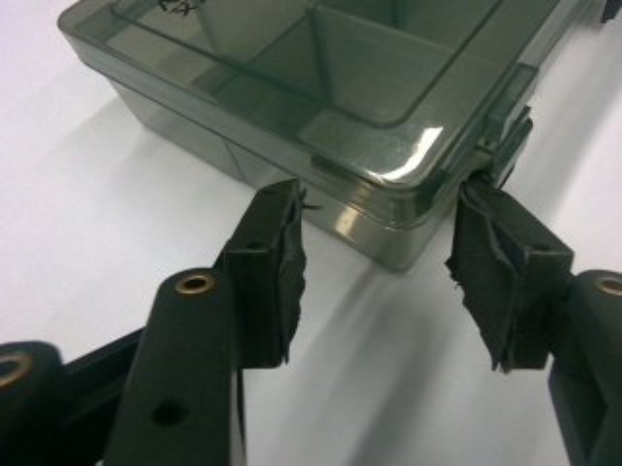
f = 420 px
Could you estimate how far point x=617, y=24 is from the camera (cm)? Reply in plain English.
I'd say 17.0 centimetres.

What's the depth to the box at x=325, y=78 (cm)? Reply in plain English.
I'd estimate 10.1 centimetres.

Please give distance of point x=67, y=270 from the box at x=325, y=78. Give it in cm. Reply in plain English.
Close to 10.8 centimetres.

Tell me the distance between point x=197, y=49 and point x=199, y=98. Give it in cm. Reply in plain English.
It comes to 1.9 centimetres.

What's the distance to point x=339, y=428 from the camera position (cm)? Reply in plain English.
Estimated at 10.6 centimetres.

